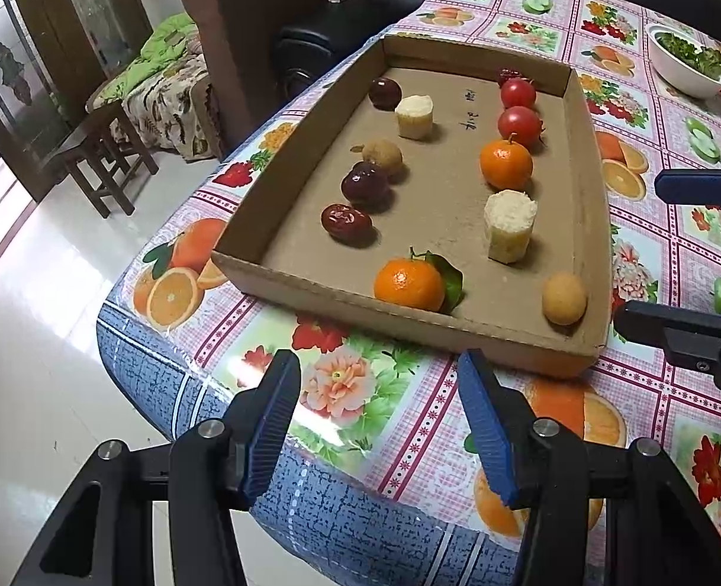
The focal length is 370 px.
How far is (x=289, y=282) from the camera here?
6.82 inches

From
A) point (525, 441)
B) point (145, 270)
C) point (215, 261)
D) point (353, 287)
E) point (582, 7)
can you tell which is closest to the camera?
point (525, 441)

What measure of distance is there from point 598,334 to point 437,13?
1.704ft

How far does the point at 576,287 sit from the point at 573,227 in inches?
2.57

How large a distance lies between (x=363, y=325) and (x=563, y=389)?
0.357ft

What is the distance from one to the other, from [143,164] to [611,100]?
218.4 centimetres

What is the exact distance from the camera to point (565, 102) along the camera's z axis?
0.28 meters

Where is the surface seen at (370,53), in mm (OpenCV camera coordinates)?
(8, -234, 303)

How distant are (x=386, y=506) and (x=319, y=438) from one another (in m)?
0.04

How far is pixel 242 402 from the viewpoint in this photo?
0.09 m

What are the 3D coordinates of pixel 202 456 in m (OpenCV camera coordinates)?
(-0.035, 0.036, 0.069)

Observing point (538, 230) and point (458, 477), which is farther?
point (538, 230)

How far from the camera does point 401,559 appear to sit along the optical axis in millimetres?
131

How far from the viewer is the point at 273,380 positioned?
10.2 cm

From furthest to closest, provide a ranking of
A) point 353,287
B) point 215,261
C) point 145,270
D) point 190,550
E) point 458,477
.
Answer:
point 145,270, point 353,287, point 215,261, point 458,477, point 190,550

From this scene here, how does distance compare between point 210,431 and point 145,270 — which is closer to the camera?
point 210,431

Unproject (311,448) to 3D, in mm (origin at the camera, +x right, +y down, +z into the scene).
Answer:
(-24, 74, 162)

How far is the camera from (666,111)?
0.26 metres

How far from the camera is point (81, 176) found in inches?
52.98

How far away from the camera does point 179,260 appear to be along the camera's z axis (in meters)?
0.23

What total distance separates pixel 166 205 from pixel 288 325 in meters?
1.64

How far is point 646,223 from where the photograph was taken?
0.670ft
